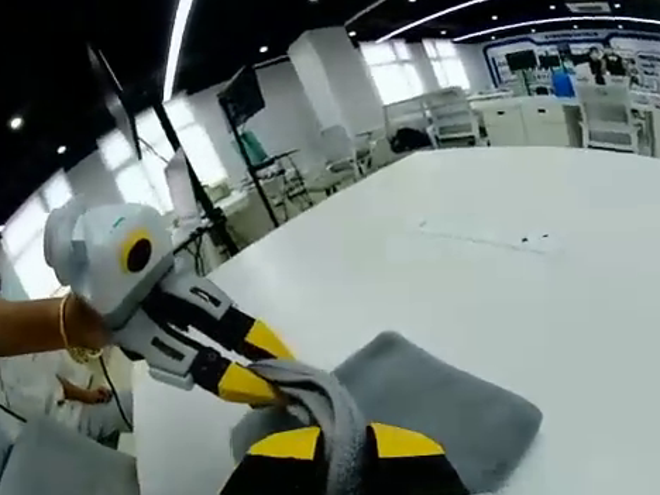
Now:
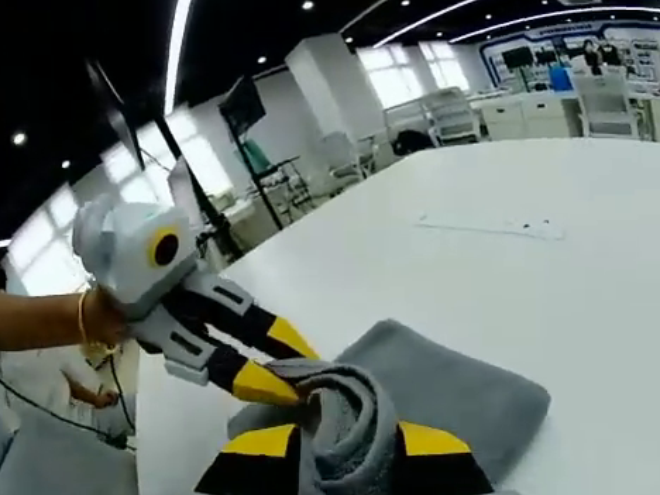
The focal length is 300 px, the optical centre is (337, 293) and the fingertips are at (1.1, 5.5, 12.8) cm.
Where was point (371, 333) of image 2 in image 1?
[373, 344]
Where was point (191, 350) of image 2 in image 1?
[173, 355]
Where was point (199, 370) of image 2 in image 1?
[183, 376]
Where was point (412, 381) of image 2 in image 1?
[412, 394]
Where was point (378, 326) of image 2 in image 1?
[380, 338]
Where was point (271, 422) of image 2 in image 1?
[277, 425]
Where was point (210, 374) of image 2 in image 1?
[195, 378]
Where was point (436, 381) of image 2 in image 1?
[436, 396]
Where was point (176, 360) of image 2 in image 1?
[159, 367]
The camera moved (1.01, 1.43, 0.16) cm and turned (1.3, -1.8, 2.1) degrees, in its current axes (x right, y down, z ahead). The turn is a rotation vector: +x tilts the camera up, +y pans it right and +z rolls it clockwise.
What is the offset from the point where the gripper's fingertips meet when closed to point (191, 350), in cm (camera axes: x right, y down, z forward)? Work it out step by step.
Match in image 1: (173, 355)
Lens distortion: too large to triangulate
Depth ≈ 18.6 cm
Right of the camera ≈ -10.1 cm
Down from the camera ≈ 3.9 cm
Offset = (right, down, depth) - fingertips = (-10.1, 3.9, 18.6) - (1.1, 5.5, 12.8) = (-11.2, -1.6, 5.8) cm
If I closed now, would that point be between the fingertips? no
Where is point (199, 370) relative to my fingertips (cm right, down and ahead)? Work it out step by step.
Match in image 1: (183, 376)
Lens distortion: too large to triangulate
Depth ≈ 17.8 cm
Right of the camera ≈ -9.1 cm
Down from the camera ≈ 5.0 cm
Offset = (right, down, depth) - fingertips = (-9.1, 5.0, 17.8) - (1.1, 5.5, 12.8) = (-10.2, -0.5, 5.0) cm
If I closed now, would that point be between the fingertips? no
